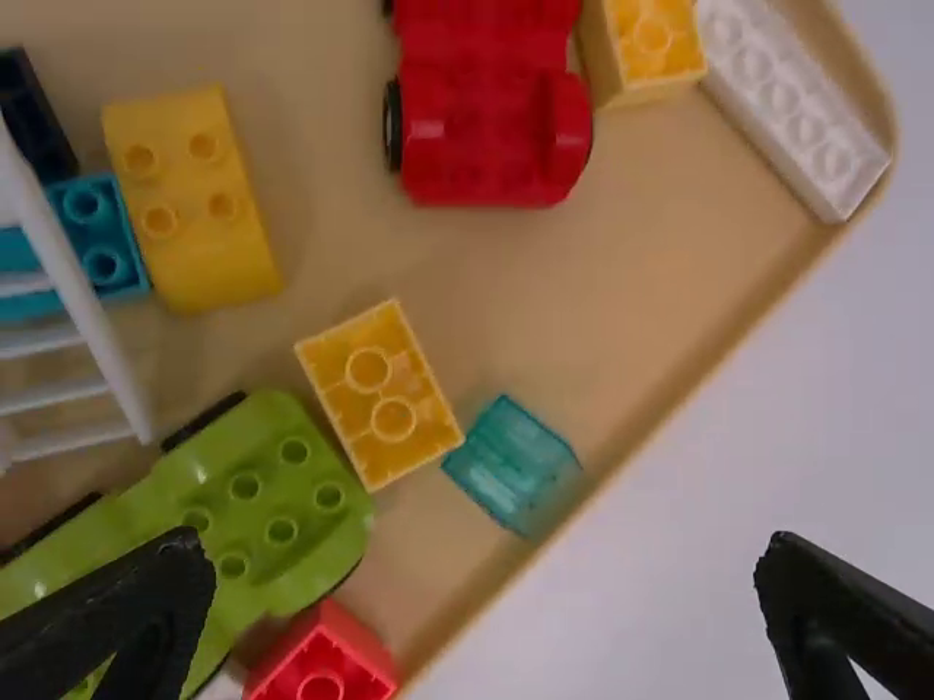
If you stood beside the camera facing the same way as the lens, which side is the white block at pixel (x=766, y=80) on, left or right? Right
In a pixel editor, which arrow, right or left, would you hold to drag a marker placed on the white block at pixel (x=766, y=80) over to the black wheel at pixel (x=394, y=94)? Left
If the image were displayed upside down on a monitor, which of the black wheel or the small yellow block at pixel (x=371, y=378) would a viewer see further down the screen? The black wheel
